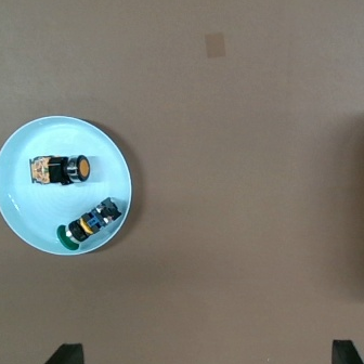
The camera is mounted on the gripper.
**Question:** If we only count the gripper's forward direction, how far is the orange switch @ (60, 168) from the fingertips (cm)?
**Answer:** 37.3

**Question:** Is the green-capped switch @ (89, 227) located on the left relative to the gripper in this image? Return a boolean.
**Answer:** true

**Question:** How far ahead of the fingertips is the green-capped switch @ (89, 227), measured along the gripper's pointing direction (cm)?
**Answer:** 37.2

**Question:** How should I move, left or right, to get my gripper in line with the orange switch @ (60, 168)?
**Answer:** left

